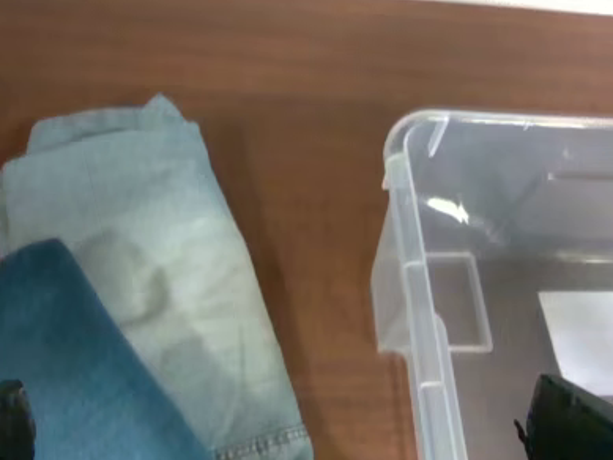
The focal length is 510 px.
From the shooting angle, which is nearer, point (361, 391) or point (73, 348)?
point (73, 348)

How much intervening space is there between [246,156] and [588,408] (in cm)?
35.4

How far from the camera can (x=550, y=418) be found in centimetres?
9.1

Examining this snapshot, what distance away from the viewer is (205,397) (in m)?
0.277

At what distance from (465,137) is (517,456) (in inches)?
7.67

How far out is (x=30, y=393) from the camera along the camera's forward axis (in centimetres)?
22.0

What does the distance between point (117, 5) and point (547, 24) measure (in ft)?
1.426

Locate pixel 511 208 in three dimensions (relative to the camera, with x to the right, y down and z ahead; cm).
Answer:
(12.7, -1.3, 32.4)

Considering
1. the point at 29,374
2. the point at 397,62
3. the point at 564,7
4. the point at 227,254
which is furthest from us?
the point at 564,7

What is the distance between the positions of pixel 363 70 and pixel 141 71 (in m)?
0.202

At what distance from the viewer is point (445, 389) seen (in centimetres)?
19.5

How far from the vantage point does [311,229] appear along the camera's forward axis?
15.04 inches

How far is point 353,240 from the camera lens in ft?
1.248

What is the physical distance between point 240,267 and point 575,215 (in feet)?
0.711

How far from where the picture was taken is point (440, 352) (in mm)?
200

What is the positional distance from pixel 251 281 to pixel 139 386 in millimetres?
106

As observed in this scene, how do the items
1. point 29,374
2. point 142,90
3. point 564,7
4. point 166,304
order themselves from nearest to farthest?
point 29,374
point 166,304
point 142,90
point 564,7

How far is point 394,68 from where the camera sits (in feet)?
1.569

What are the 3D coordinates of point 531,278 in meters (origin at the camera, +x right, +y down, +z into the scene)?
(0.161, 0.034, 0.372)

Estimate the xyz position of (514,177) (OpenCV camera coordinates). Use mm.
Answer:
(119, -30, 298)

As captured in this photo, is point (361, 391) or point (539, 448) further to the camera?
point (361, 391)

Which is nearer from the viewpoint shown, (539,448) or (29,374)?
(539,448)

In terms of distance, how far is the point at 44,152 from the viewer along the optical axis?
0.312 metres
